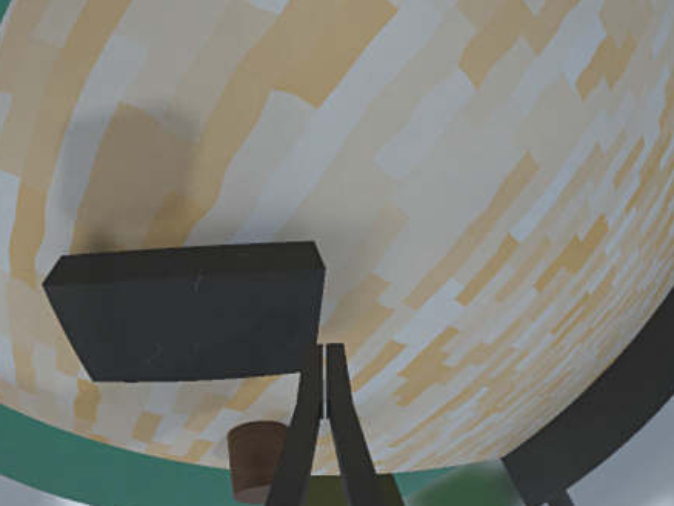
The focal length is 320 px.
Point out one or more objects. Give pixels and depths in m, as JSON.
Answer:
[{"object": "cylinder", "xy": [254, 459], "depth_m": 0.218}, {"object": "box", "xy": [190, 311], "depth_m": 0.138}]

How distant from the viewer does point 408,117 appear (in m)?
0.146

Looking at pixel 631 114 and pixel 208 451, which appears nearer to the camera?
pixel 631 114

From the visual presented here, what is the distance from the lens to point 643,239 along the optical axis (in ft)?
0.972

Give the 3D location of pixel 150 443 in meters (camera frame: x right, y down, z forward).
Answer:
(-0.180, 0.184, 0.237)

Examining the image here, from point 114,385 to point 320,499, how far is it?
206.6cm

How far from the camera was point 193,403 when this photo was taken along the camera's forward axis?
8.53 inches

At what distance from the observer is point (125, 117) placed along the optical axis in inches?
4.31

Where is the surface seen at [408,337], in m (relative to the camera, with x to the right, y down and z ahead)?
(0.055, 0.064, 0.237)

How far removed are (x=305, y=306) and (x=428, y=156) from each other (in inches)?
3.94

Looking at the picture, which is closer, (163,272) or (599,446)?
(163,272)

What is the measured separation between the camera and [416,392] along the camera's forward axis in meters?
0.292

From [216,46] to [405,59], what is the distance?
8.4 cm

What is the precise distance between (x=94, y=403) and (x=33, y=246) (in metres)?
0.150

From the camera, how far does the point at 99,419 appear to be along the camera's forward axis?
0.202 m

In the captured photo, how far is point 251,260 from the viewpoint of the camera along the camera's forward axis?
146 mm

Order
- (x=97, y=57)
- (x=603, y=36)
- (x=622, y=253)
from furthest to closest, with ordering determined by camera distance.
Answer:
(x=622, y=253), (x=603, y=36), (x=97, y=57)

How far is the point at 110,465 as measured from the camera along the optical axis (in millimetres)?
1671
